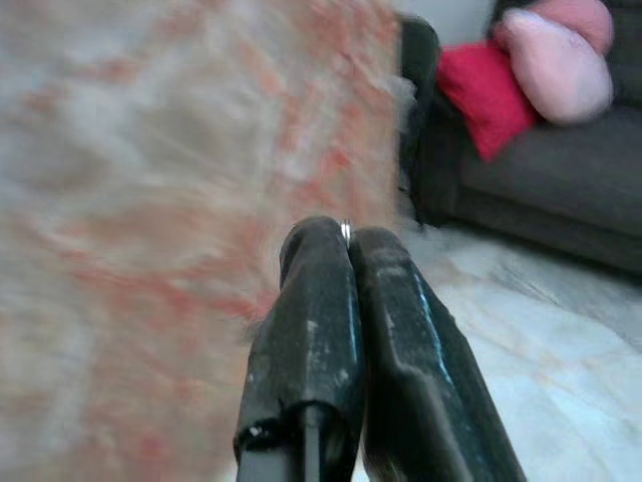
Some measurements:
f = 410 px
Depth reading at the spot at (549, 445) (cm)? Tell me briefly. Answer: Maybe 86.0 cm.
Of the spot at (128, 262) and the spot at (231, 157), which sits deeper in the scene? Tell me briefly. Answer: It would be the spot at (231, 157).
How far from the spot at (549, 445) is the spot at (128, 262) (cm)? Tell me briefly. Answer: My estimate is 92.7 cm.
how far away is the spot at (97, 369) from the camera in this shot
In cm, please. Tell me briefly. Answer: The depth is 36.7 cm.
